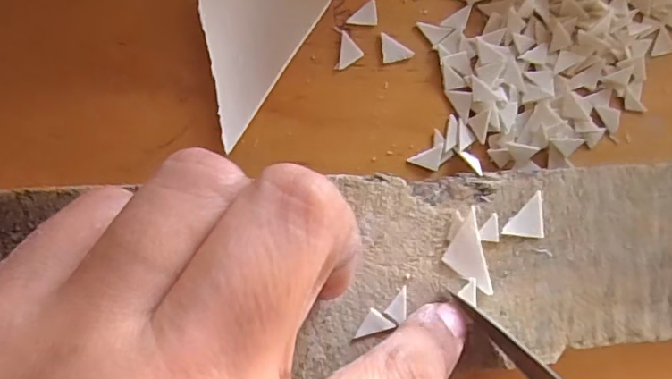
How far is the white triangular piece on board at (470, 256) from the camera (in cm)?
14.5
